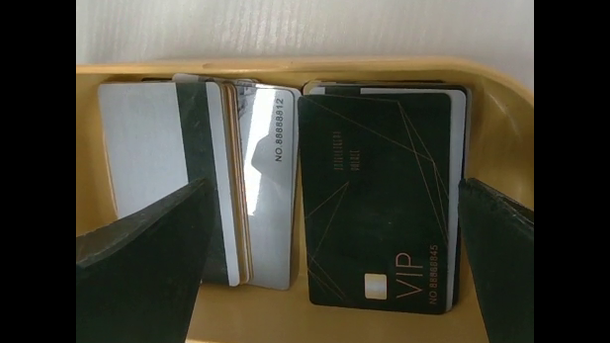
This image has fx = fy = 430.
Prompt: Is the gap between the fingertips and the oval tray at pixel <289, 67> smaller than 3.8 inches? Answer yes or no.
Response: yes

